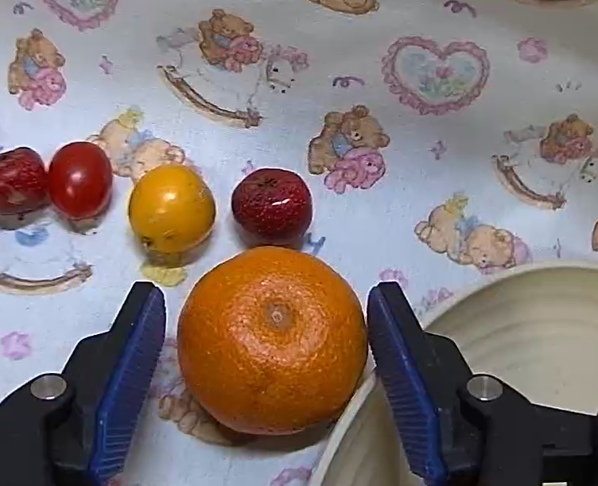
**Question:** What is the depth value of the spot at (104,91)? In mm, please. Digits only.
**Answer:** 176

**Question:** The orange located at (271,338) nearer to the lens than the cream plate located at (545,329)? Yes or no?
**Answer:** yes

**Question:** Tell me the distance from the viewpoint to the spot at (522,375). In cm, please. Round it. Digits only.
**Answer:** 15

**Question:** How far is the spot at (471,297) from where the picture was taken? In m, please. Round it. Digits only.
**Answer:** 0.14

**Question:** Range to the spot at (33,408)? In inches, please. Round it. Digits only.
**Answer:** 3

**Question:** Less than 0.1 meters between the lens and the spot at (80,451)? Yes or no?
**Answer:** yes

